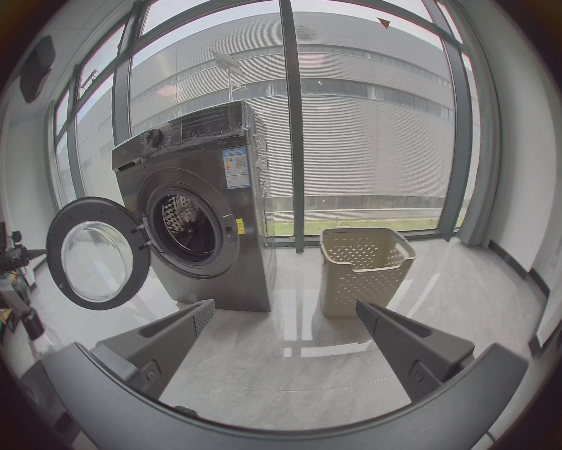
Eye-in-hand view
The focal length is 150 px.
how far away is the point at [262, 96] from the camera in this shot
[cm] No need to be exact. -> 81 cm.
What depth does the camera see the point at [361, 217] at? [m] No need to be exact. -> 1.10 m.
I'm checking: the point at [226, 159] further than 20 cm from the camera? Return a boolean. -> True
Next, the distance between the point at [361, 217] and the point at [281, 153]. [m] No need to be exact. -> 0.76 m.
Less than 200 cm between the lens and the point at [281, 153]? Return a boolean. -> True
